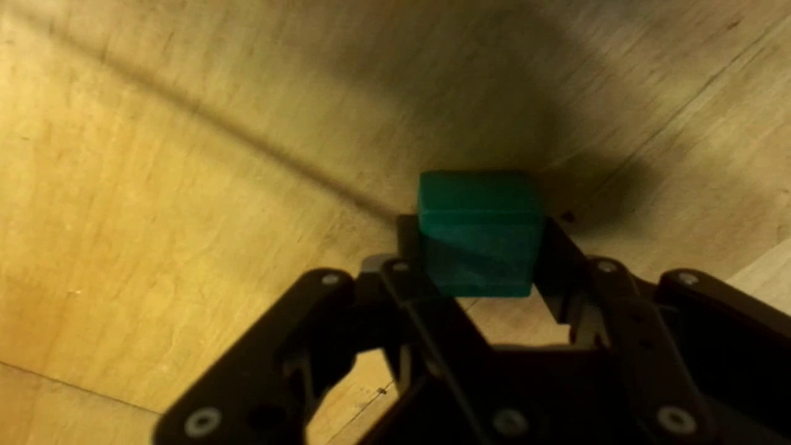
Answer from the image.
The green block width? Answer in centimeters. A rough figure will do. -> 4
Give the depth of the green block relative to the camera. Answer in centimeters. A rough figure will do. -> 15
